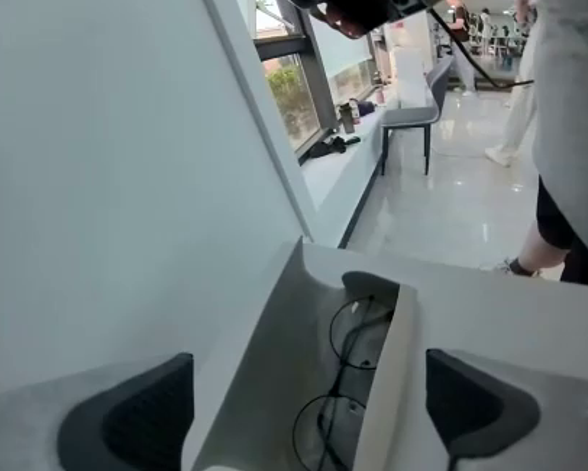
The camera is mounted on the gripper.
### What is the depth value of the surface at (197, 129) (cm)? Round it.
Approx. 47 cm

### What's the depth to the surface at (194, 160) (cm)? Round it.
Approx. 48 cm

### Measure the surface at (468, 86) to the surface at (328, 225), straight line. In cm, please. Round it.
Approx. 344 cm

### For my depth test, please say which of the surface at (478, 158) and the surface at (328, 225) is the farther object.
The surface at (478, 158)

